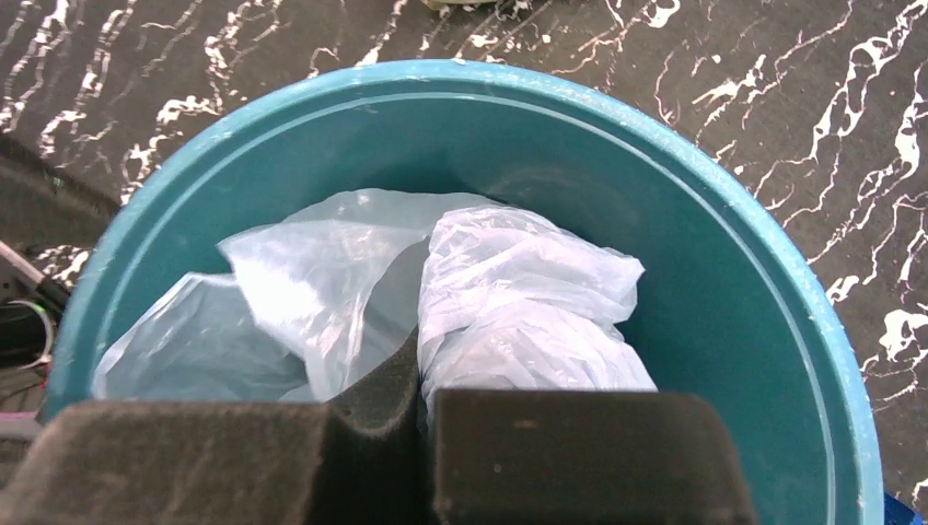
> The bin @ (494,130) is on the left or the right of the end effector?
Looks like right.
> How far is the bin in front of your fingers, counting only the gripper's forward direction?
Around 45 mm to go.
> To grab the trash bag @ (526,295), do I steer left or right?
Right!
